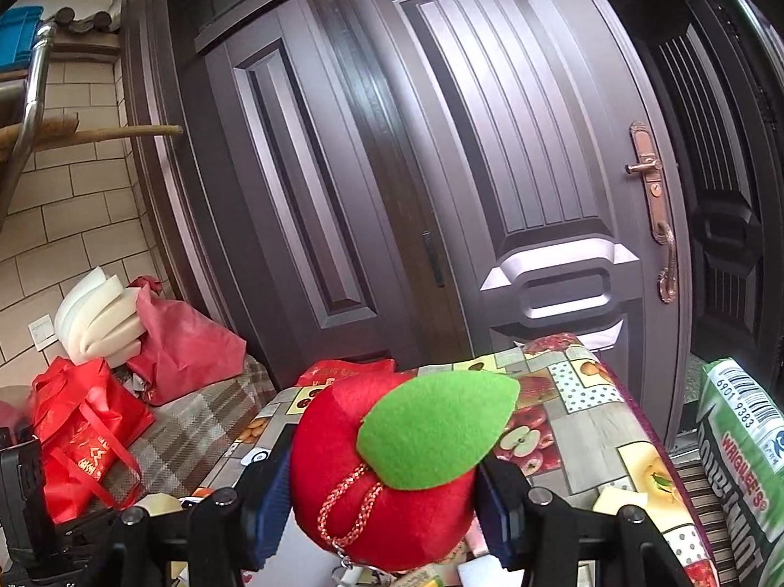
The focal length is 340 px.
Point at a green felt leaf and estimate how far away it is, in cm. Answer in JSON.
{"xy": [435, 426], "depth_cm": 7.8}
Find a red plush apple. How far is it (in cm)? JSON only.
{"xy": [387, 451], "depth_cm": 8.0}
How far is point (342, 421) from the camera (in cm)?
9.4
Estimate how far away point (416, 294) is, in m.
0.868
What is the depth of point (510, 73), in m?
0.651
